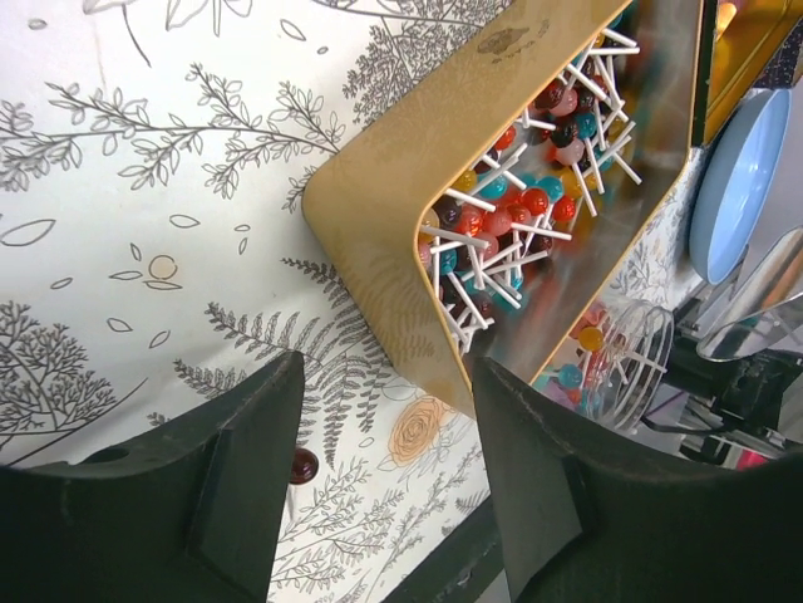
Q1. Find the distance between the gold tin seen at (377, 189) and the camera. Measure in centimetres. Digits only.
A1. 14.0

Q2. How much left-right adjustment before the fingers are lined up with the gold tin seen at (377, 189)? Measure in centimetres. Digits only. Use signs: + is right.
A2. -0.3

